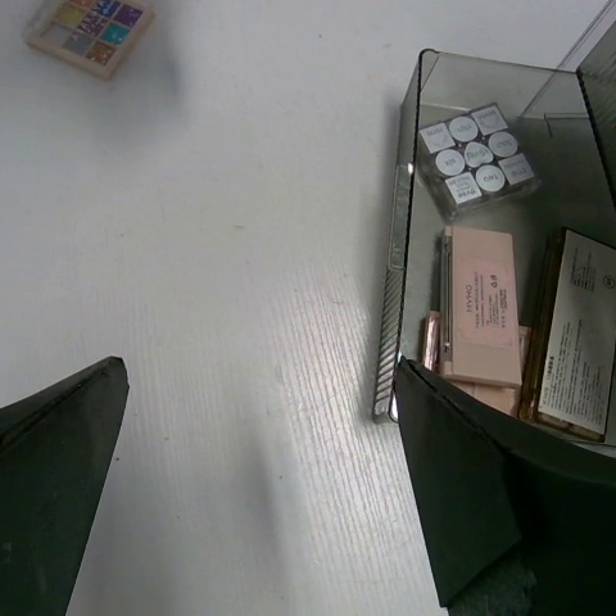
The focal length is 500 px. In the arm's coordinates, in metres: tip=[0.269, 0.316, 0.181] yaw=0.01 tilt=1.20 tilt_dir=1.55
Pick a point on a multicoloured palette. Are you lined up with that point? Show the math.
Multicoloured palette: pixel (91, 35)
Spot straight below the gripper: (251, 425)
Gap right in the image ≈ -0.126 m
Gap up in the image ≈ 0.281 m
Image right, in the arm's axes = (cos(yaw), sin(yaw)) = (cos(0.01), sin(0.01)) = (1.000, 0.010)
Image up, in the arm's axes = (-sin(yaw), cos(yaw)) = (-0.010, 1.000)
Move = gap right · image right + gap up · image up = -0.126 · (1.000, 0.010) + 0.281 · (-0.010, 1.000) = (-0.129, 0.280) m
Goal = tip + move = (0.269, 0.316) + (-0.129, 0.280) = (0.140, 0.596) m
Distance to move = √((-0.129)² + 0.280²) = 0.308 m
Lined up (within 0.02 m)? 0.308 ≥ 0.02, so no
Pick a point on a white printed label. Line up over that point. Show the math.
White printed label: pixel (576, 381)
Spot straight below the gripper: (251, 425)
Gap right in the image ≈ 0.191 m
Gap up in the image ≈ 0.024 m
Image right, in the arm's axes = (cos(yaw), sin(yaw)) = (cos(0.01), sin(0.01)) = (1.000, 0.010)
Image up, in the arm's axes = (-sin(yaw), cos(yaw)) = (-0.010, 1.000)
Move = gap right · image right + gap up · image up = 0.191 · (1.000, 0.010) + 0.024 · (-0.010, 1.000) = (0.191, 0.026) m
Goal = tip + move = (0.269, 0.316) + (0.191, 0.026) = (0.460, 0.342) m
Distance to move = √(0.191² + 0.026²) = 0.193 m
Lined up before the move (within 0.02 m)? 0.193 ≥ 0.02, so no
